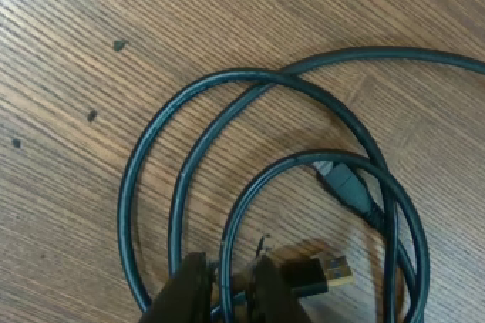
Projected onto the approach axis, the distance from the fingertips to the gold-tipped plug seen at column 320, row 275 comes to 8.4cm.
The lateral shift required before the jaws line up with the gold-tipped plug seen at column 320, row 275 is 4.0cm right.
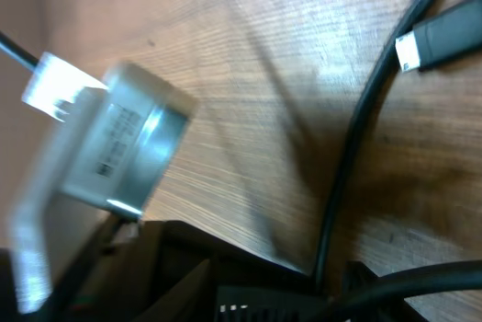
Projected onto the approach axis, the distance from the fingertips to the blurred silver-grey block seen at column 121, row 138 comes to 1.1cm.
The lateral shift required before the jaws line up with the blurred silver-grey block seen at column 121, row 138 is 4.8cm left.
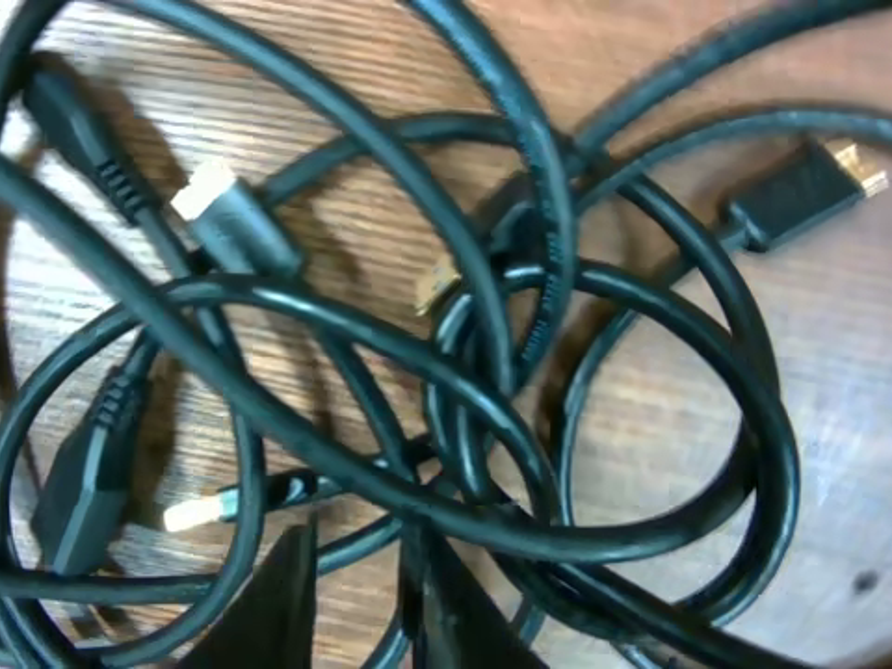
Projected onto the approach axis, the distance from the fingertips to the silver plug seen at column 209, row 192 comes to 4.7cm.
The lateral shift required before the jaws line up with the silver plug seen at column 209, row 192 is 3.1cm left.
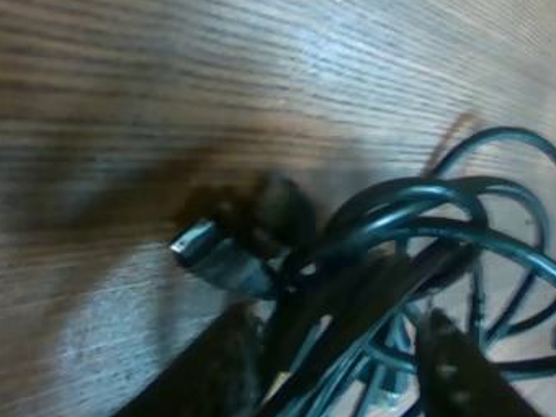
Projected onto the approach axis, the distance from the fingertips to the small plug seen at column 198, row 249 comes to 3.7cm.
The lateral shift required before the jaws line up with the small plug seen at column 198, row 249 is 3.5cm left.
